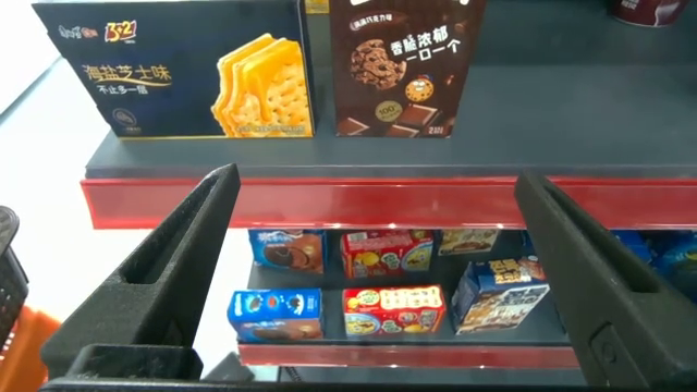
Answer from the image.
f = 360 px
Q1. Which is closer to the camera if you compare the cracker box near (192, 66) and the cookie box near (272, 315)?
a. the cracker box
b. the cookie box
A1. a

